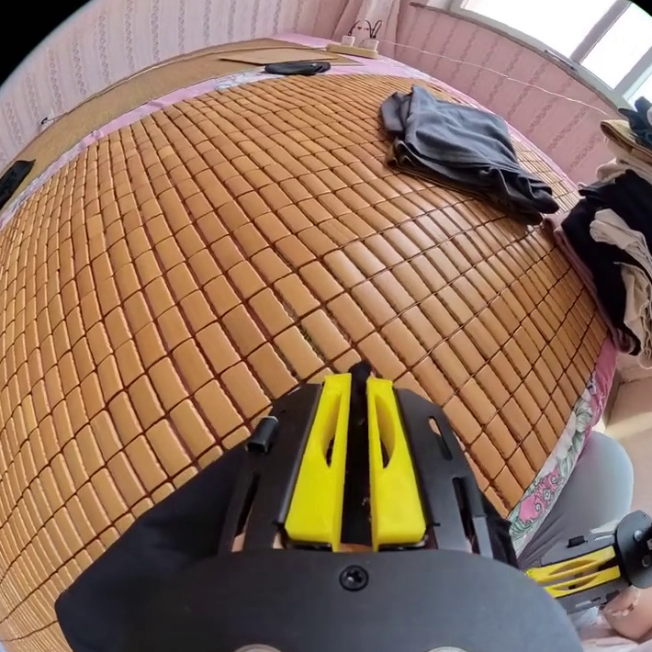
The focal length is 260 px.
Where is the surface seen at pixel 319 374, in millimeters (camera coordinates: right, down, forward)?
(-5, 34, 185)

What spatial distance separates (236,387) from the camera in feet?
0.58

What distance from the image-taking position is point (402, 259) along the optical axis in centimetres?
23.8

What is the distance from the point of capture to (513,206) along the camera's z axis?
28.3cm

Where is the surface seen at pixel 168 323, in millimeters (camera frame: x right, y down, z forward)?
(-130, -6, 196)

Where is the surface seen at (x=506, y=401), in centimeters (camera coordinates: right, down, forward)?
(16.2, 6.3, 18.8)

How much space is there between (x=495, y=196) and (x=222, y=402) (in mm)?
397

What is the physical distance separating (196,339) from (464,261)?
0.869 ft

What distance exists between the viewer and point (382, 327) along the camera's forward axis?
20.4cm

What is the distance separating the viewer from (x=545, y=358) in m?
0.21

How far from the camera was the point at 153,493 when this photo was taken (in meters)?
0.14

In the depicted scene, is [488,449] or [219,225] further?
[219,225]

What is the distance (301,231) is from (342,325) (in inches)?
4.08

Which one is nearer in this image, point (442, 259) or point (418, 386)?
point (418, 386)

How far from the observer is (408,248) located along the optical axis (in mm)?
245

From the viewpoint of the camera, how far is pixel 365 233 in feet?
0.81

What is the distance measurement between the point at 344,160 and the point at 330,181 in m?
0.06

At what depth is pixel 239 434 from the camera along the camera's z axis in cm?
16.4

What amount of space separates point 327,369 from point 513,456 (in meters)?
0.18

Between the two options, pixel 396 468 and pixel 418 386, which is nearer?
pixel 396 468

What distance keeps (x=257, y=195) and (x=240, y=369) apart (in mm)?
187
